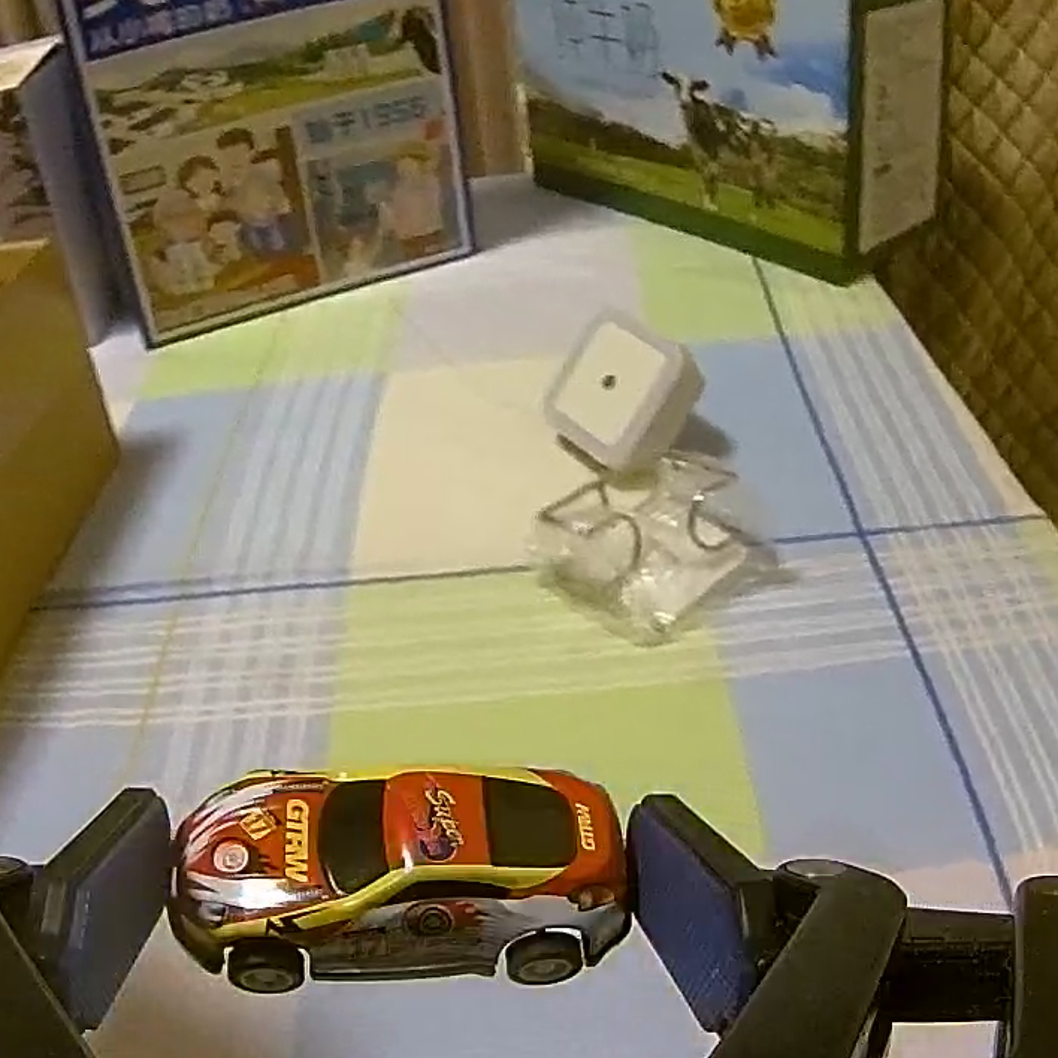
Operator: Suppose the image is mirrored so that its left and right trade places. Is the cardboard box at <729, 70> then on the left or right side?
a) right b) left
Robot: b
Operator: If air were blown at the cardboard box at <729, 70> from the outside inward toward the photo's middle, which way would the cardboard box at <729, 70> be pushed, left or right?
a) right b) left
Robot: b
